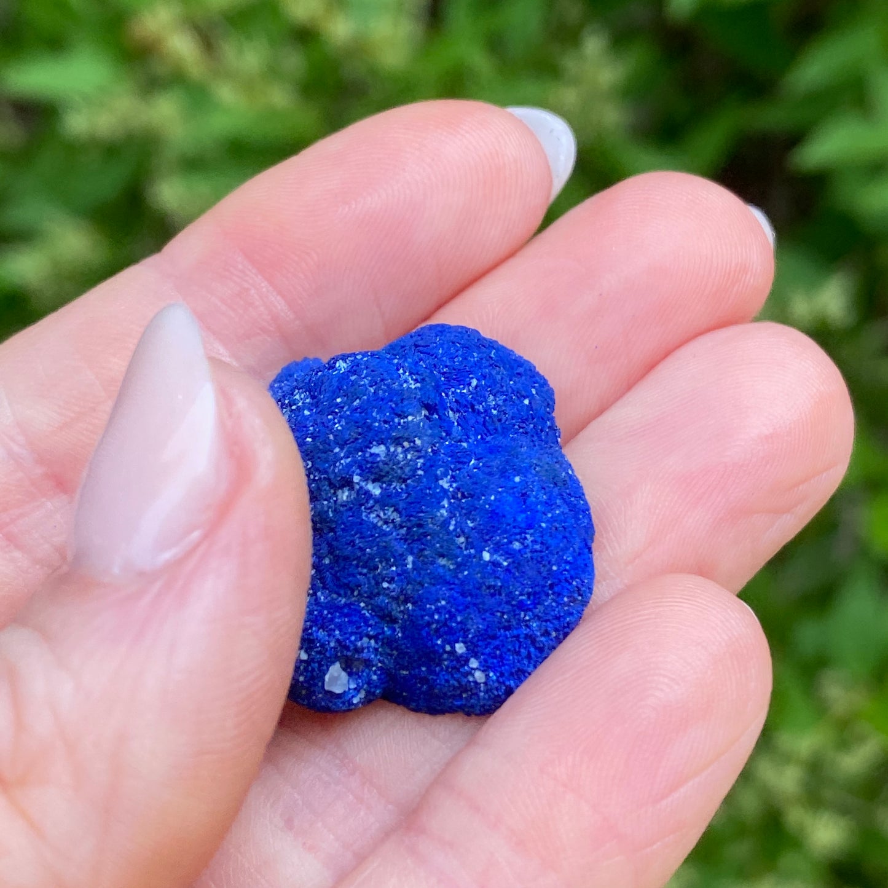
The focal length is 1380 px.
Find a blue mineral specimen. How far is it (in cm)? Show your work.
Pixel: (432, 524)
Endpoints: (427, 327), (440, 710)
Size in the image = √((440 − 427)² + (710 − 327)²) = 383 px
Physical size ≈ 2.7 cm
Distance = focal length × physical size ÷ size in the image = 1380 × 2.7 ÷ 383 = 9.7 cm
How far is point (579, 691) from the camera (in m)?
0.089
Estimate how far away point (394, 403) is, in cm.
9.7
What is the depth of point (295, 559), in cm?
8.1
